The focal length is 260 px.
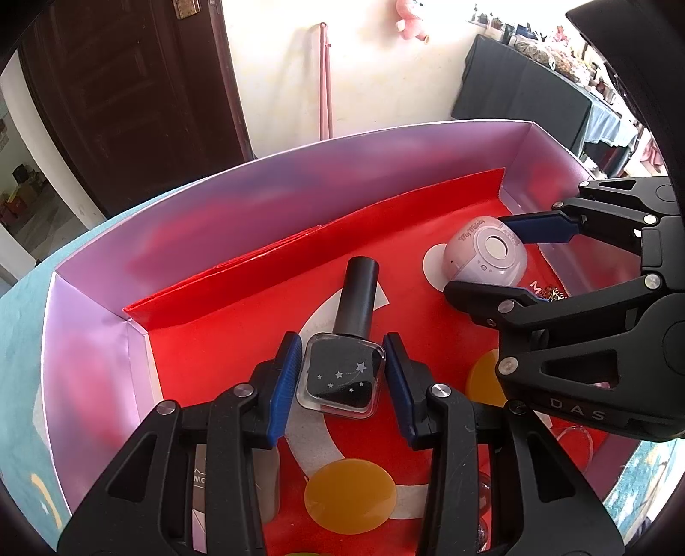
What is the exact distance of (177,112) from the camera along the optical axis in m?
0.545

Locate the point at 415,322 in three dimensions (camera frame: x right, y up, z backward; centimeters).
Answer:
(3.9, -2.6, -13.0)

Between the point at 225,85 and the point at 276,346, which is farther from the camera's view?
the point at 225,85

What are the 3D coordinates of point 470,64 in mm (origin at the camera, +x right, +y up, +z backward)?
(636, 1019, -872)

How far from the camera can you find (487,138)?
0.128 metres

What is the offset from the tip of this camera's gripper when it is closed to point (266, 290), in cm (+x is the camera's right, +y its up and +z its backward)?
(-3.9, 2.5, -0.4)

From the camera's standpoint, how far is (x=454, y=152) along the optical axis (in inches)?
5.06

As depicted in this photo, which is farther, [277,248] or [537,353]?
[277,248]

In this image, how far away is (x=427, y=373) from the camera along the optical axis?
8.6 centimetres

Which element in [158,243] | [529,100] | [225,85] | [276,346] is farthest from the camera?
[529,100]

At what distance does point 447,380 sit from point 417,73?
1280 mm

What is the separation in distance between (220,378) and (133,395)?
6.2cm

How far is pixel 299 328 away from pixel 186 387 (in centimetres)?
7.0

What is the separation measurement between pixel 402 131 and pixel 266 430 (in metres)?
0.128

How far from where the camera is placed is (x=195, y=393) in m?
0.110

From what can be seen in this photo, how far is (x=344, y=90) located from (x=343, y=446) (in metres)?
1.173

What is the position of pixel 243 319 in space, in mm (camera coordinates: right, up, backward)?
(-50, -24, -128)

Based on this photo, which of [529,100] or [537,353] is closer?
[537,353]

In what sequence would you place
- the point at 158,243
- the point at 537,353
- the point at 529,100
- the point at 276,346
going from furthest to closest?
the point at 529,100, the point at 276,346, the point at 158,243, the point at 537,353

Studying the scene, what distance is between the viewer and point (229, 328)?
0.126 meters

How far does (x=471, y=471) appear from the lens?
0.043 m

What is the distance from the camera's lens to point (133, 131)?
0.547 metres

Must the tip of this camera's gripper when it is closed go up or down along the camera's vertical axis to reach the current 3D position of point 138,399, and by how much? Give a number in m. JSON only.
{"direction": "down", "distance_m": 0.037}

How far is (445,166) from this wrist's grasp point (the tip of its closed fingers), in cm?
11.3

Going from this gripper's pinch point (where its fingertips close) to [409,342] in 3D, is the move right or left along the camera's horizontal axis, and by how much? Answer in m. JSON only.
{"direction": "right", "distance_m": 0.035}

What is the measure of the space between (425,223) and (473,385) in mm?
97

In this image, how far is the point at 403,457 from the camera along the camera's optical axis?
9.7cm
